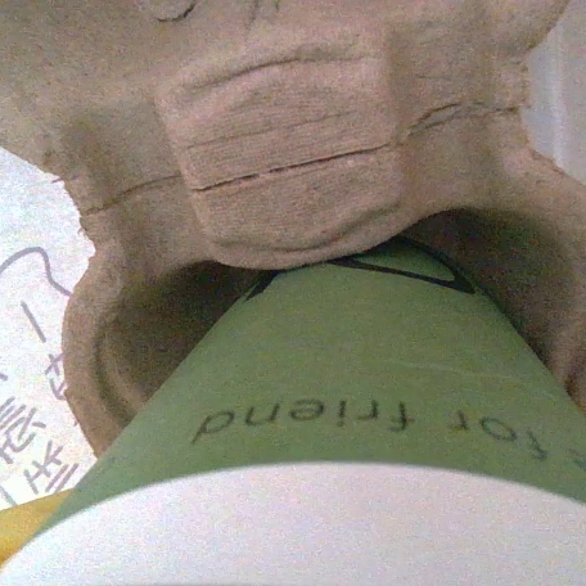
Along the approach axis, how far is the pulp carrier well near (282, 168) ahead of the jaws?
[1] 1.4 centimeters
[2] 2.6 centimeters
[1] 1.4 centimeters
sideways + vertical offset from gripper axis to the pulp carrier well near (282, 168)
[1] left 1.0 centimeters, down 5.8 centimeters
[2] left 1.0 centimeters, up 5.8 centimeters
[2] left 1.0 centimeters, up 5.8 centimeters
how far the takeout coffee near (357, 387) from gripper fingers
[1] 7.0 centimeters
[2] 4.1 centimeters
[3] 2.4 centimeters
[2] 4.1 centimeters
